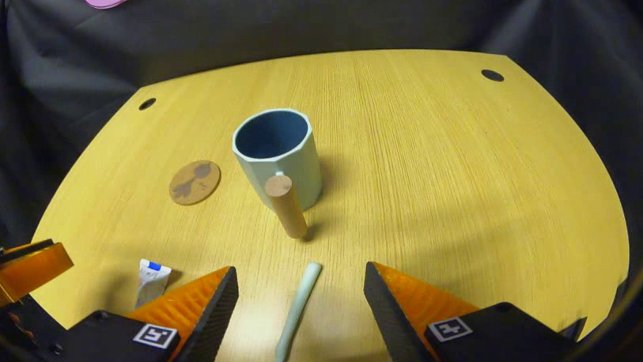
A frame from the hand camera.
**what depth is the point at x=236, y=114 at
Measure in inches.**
16.3

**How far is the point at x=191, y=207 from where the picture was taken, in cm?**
29.8

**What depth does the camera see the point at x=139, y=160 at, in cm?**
36.9

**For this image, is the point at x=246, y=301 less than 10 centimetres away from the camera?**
no

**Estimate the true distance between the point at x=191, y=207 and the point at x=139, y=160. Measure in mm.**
188

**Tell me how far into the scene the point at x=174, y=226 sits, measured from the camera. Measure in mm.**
280

